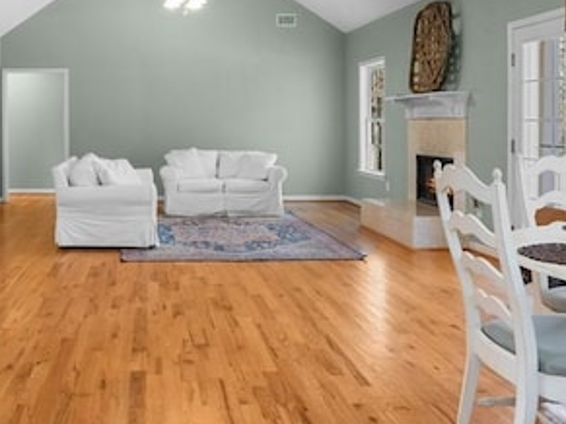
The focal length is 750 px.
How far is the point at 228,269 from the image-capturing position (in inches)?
240

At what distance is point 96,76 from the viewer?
10940mm

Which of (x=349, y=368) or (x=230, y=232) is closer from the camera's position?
(x=349, y=368)

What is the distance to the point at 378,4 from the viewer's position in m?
9.73

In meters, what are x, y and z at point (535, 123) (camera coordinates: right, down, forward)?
(2.06, -0.75, 6.66)

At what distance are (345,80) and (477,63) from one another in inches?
168

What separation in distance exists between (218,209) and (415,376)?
590cm

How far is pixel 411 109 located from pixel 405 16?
119cm

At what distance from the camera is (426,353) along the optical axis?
404 cm

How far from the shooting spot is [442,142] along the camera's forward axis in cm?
840

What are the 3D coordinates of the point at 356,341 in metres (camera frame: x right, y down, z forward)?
(0.38, 0.69, 4.20)

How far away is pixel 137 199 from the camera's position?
264 inches

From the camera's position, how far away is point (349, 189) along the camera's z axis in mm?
11667

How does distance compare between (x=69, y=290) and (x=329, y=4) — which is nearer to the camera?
(x=69, y=290)

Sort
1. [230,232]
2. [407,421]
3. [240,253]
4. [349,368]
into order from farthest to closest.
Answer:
1. [230,232]
2. [240,253]
3. [349,368]
4. [407,421]

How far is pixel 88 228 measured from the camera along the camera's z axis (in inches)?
265

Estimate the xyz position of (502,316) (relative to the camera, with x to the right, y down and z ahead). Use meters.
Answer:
(0.68, 0.33, 2.58)

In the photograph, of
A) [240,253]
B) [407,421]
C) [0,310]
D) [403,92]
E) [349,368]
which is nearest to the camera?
[407,421]

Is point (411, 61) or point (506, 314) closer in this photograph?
point (506, 314)

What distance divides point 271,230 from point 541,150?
2.82m

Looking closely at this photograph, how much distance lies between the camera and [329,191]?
38.8 ft

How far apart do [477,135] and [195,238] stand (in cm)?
290

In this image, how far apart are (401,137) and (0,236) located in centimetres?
508
